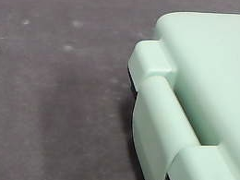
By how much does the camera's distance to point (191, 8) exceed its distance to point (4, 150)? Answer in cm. 31.6
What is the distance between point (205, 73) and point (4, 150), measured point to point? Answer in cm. 15.6
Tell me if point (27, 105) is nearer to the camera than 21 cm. no
